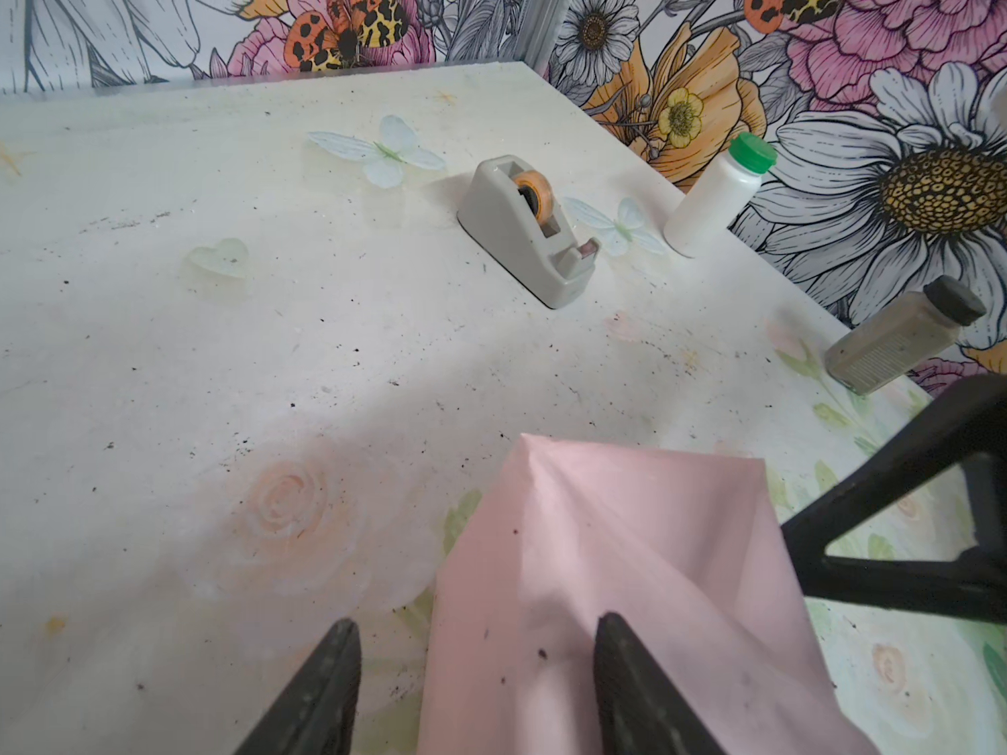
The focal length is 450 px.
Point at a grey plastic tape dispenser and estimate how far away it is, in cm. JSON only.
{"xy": [531, 230], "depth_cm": 34.5}
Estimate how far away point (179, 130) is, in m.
0.34
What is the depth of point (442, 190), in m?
0.40
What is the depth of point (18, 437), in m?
0.20
